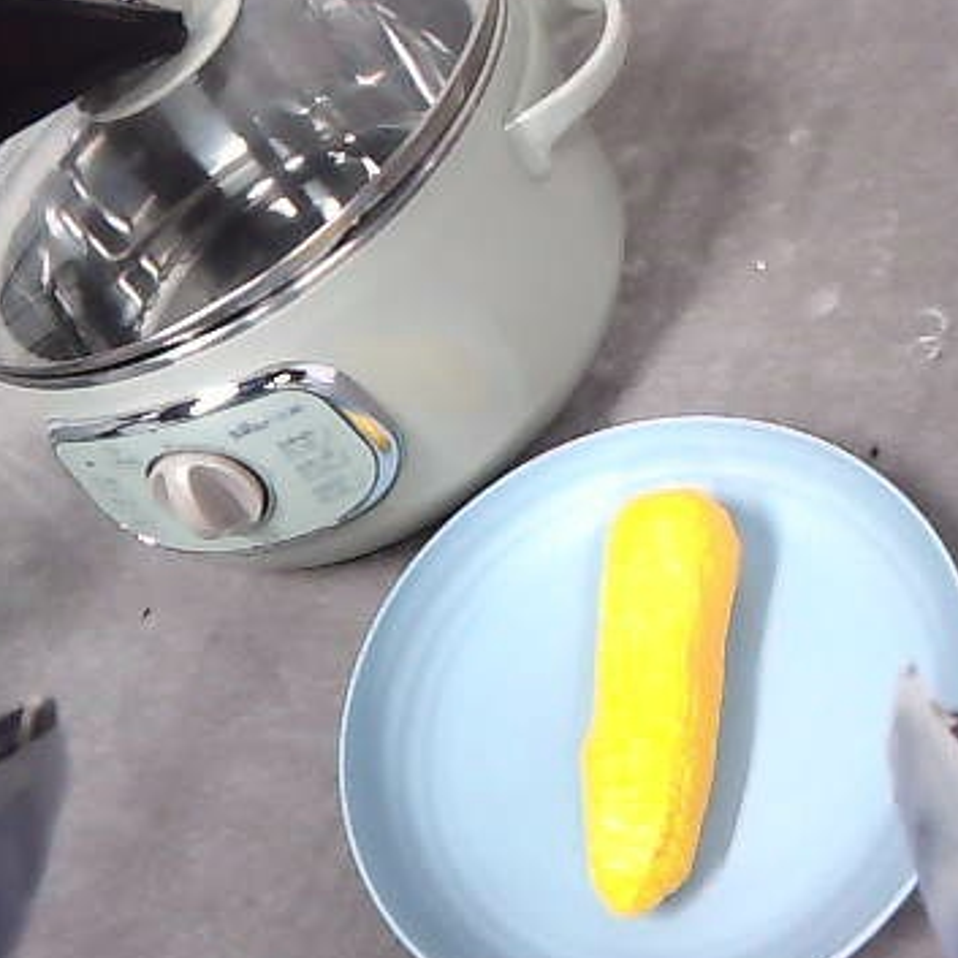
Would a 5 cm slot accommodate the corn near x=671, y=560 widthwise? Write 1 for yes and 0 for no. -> 1
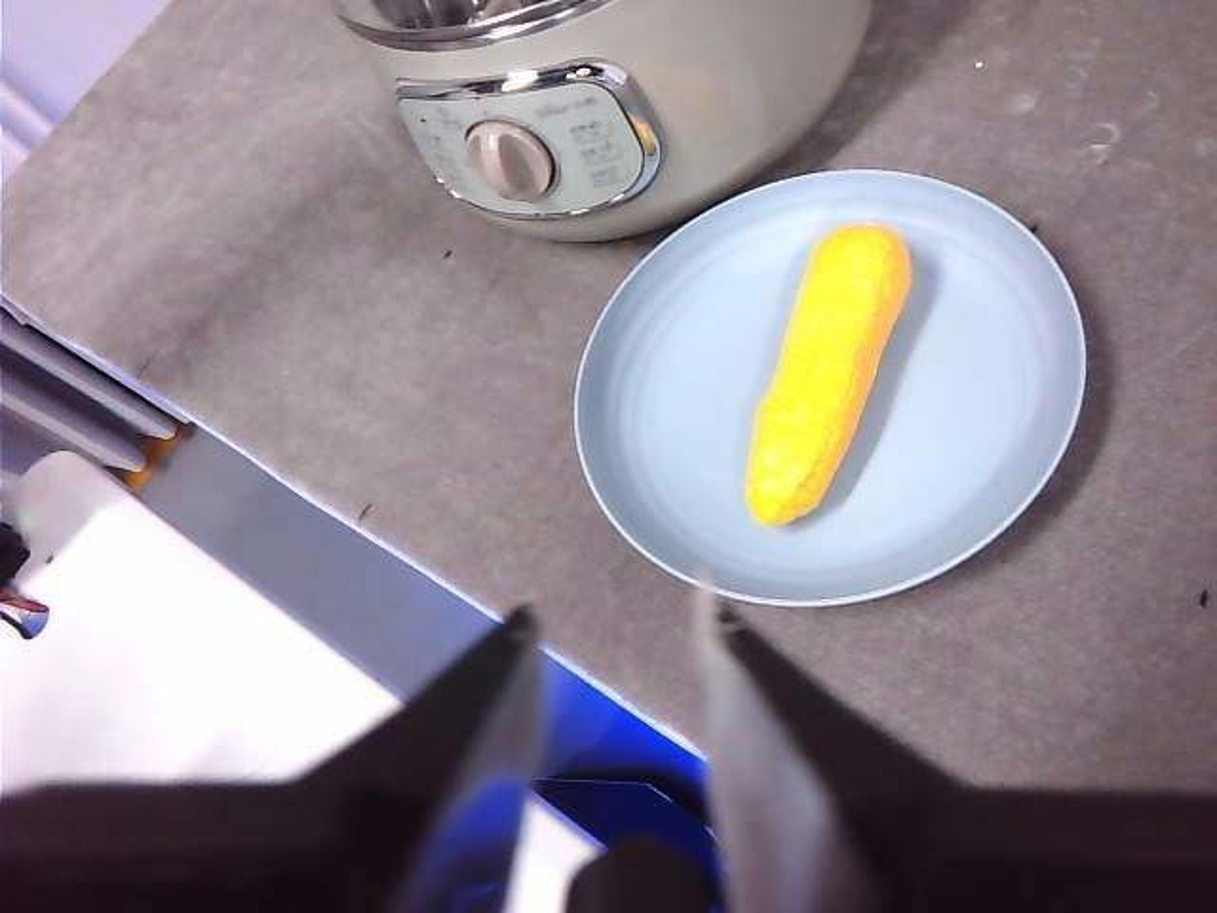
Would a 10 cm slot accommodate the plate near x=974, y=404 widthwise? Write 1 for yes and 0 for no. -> 0
